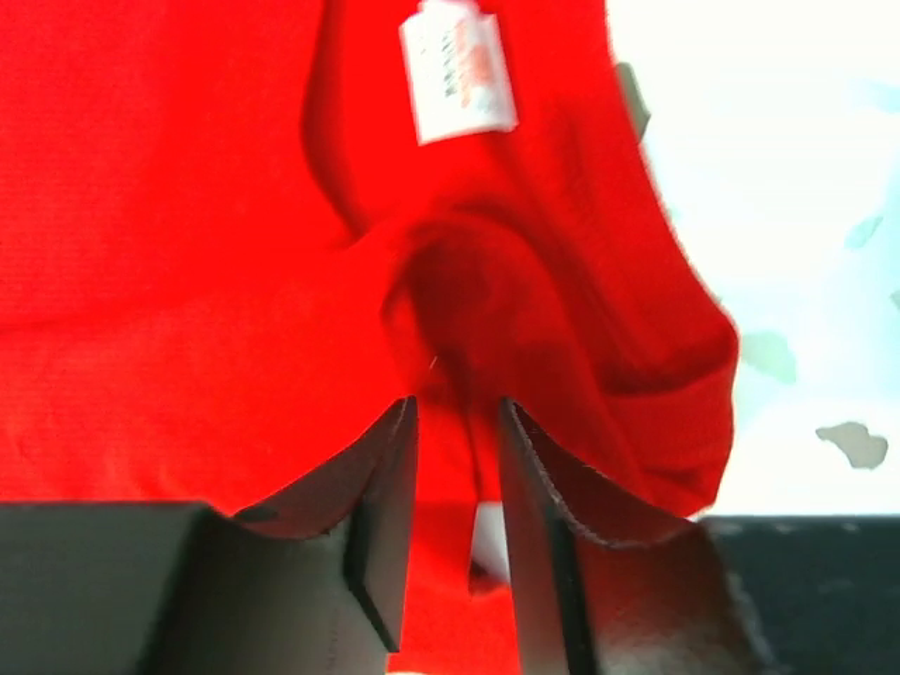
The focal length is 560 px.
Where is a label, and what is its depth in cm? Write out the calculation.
Pixel: (460, 92)
Endpoints: (408, 75), (504, 59)
Apparent size = √((504 - 408)² + (75 - 59)²) = 97 px
Actual size ≈ 2.2 cm
Distance = focal length · actual size / apparent size = 560 · 2.2 / 97 = 12.7 cm
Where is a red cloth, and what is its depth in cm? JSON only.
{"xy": [242, 263], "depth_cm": 16.0}
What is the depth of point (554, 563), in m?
0.062
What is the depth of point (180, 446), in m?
0.190
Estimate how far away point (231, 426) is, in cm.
18.2
